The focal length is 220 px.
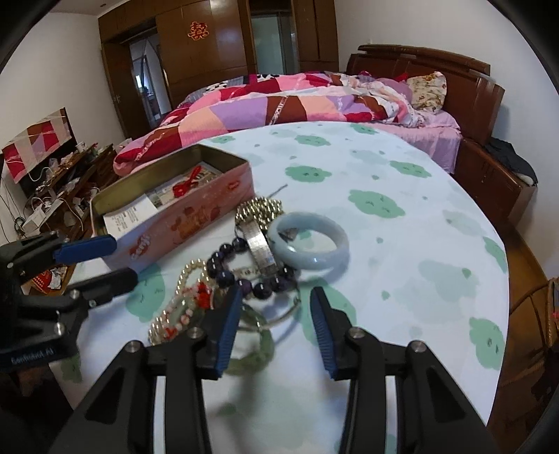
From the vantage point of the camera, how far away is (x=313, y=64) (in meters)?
2.395

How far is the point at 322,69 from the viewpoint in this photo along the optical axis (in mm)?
2486

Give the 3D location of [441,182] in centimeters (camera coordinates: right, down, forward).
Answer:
(25.6, -8.5, 24.3)

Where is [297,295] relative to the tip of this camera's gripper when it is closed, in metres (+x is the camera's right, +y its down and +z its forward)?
(0.018, 0.008, 0.033)

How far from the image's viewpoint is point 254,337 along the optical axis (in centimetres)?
14.2

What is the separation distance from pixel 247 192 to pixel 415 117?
1.186 meters

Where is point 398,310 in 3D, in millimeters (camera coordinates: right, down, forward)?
(98, 56, 140)

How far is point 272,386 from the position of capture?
115mm

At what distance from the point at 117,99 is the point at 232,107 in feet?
9.630

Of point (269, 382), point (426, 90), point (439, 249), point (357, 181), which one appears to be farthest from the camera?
point (426, 90)

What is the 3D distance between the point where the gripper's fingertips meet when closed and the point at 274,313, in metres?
0.034

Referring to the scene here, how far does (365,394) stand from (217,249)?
7.34 inches

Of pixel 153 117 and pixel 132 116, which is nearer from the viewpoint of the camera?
pixel 132 116

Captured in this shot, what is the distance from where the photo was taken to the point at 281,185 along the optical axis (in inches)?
10.96

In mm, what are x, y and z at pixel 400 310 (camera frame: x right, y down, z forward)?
(100, 56, 140)

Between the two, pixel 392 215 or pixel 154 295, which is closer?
pixel 154 295

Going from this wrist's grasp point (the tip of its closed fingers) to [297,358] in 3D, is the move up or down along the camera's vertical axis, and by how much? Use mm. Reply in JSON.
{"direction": "down", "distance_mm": 45}

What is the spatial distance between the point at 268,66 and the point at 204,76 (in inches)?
50.59

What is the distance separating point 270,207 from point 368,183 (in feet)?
0.459

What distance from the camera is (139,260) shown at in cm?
18.6

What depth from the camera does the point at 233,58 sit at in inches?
87.82

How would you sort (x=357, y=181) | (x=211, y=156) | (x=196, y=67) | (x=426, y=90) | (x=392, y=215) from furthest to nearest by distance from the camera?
(x=196, y=67), (x=426, y=90), (x=211, y=156), (x=357, y=181), (x=392, y=215)

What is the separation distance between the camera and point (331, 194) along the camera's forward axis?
253 millimetres

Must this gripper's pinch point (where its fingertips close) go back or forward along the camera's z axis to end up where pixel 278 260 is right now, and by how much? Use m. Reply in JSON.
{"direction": "forward", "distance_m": 0.044}

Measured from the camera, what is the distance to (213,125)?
2.590 feet

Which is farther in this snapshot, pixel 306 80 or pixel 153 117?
pixel 153 117

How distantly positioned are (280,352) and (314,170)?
0.245 m
